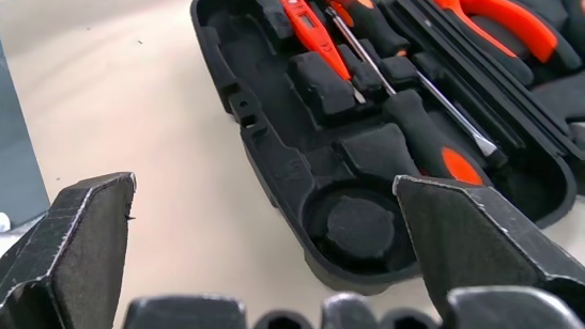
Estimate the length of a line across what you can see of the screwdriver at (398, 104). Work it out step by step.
Physical size ≈ 2.1 cm
Edge pixels: (387, 115), (415, 91)
Size in the image = √((415 - 387)² + (115 - 91)²) = 37 px
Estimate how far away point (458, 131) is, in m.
0.23
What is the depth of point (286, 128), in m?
0.25
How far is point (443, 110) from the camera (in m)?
0.25
